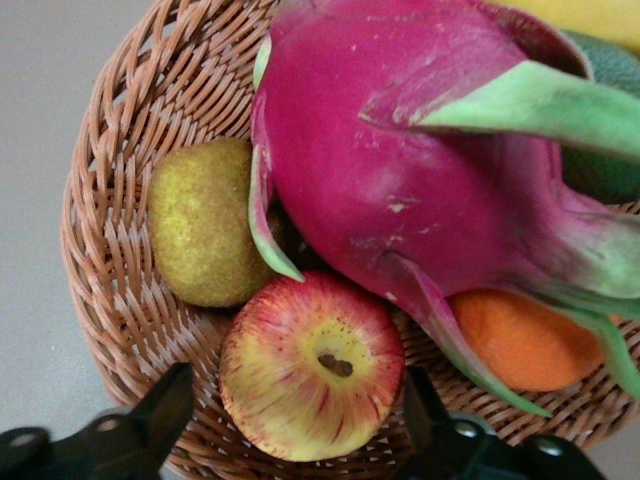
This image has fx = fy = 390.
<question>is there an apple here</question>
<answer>Yes</answer>
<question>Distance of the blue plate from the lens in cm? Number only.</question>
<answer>Not visible</answer>
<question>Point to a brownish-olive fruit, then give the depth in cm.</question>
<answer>column 206, row 221, 13.9 centimeters</answer>
